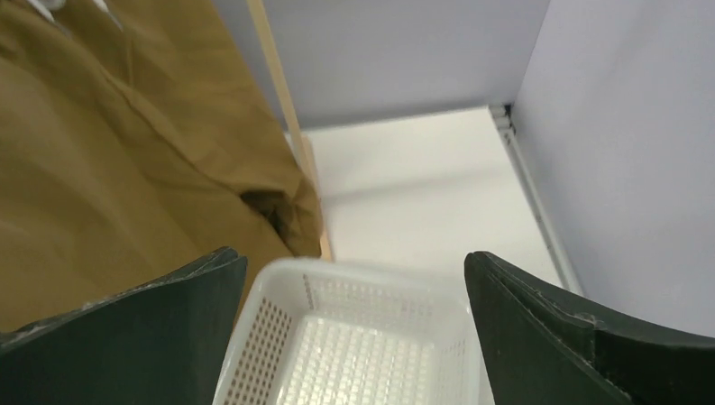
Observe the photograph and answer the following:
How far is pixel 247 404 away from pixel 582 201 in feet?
1.73

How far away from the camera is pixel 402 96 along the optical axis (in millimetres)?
717

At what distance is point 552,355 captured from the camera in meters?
0.08

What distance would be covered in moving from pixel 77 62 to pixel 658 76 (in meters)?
0.55

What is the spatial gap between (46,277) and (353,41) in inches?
19.66

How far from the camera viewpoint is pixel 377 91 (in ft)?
2.30

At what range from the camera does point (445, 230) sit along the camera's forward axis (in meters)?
0.60

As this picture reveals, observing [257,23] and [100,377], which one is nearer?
[100,377]

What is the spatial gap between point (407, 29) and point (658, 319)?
51.0 centimetres

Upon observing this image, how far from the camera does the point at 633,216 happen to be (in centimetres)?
46.0

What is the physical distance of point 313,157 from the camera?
702 mm

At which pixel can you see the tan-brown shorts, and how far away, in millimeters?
[115, 170], 365 millimeters

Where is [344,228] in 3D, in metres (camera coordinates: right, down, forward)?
(-0.020, 0.042, 0.621)

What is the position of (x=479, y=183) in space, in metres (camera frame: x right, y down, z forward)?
(0.202, -0.031, 0.643)

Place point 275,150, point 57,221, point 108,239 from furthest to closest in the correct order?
point 275,150, point 108,239, point 57,221

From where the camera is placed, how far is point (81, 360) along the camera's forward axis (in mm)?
62

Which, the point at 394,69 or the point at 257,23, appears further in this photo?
the point at 394,69

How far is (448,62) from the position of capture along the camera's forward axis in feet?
2.17
